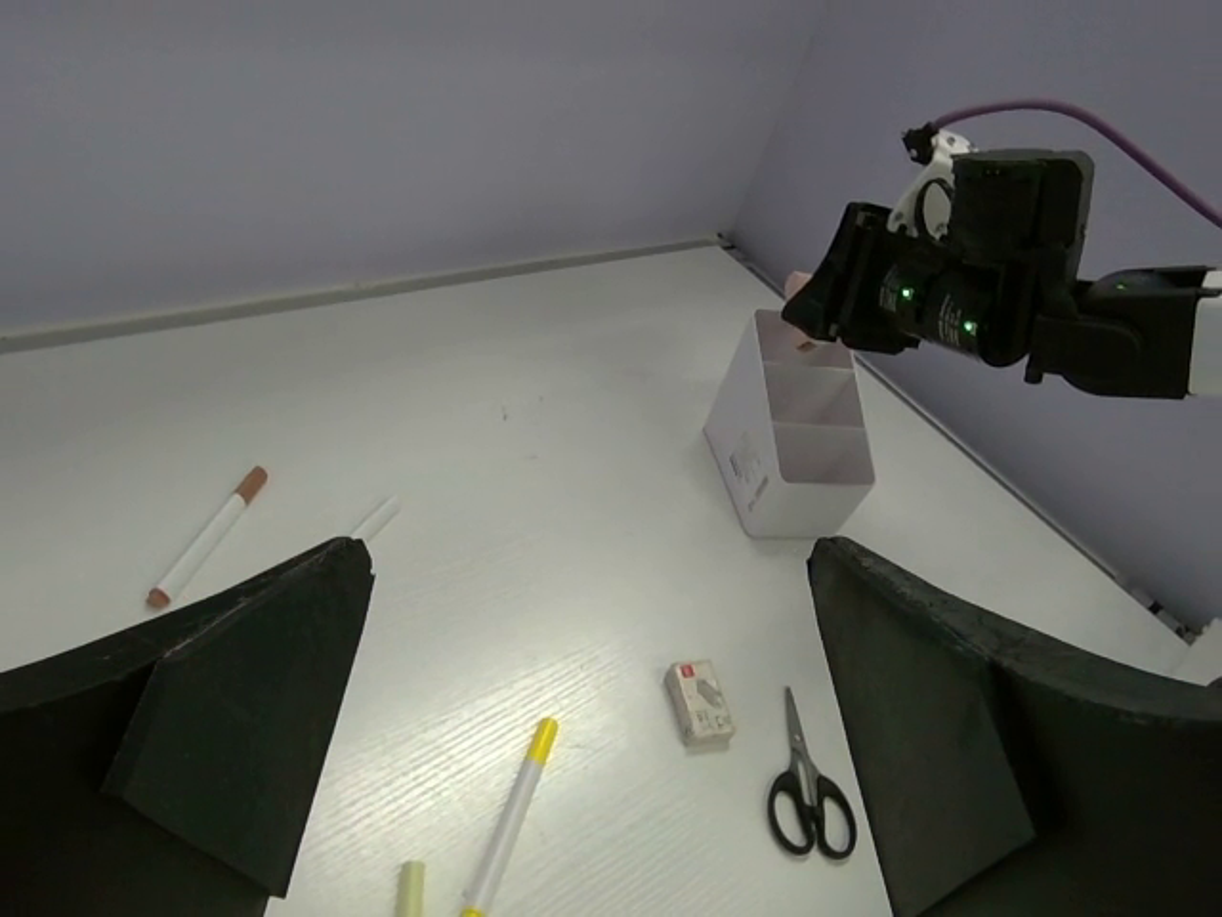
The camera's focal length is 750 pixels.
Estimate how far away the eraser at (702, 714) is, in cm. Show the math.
Real size ≈ 5.8 cm
Endpoints: (685, 661), (713, 747)
Size in the image = √((713 - 685)² + (747 - 661)²) = 90 px
Depth = focal length · real size / size in the image = 750 · 5.8 / 90 = 48.3 cm
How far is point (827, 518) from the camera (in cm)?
63.5
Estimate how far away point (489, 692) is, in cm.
47.4
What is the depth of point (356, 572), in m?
0.144
